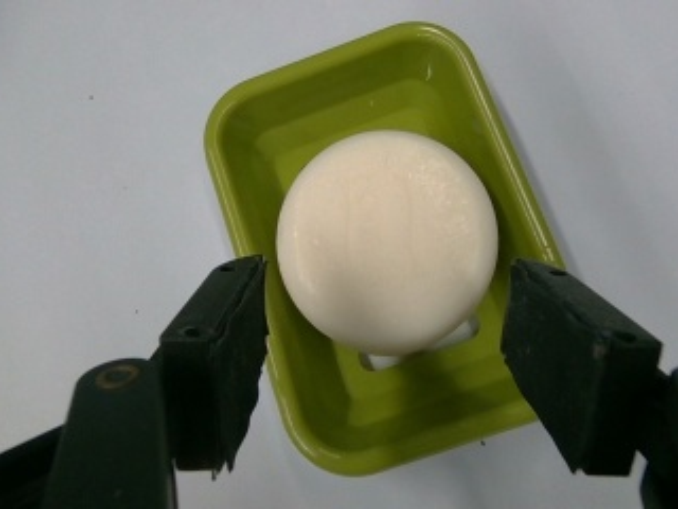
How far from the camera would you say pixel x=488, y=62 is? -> 18.2 centimeters
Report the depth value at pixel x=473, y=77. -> 14.3 centimeters
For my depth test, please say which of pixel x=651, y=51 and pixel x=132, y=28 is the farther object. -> Pixel x=132, y=28
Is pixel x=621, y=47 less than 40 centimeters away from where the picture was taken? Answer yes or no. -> Yes
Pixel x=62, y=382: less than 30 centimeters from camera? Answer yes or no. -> Yes
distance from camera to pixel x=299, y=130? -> 16.9 centimeters
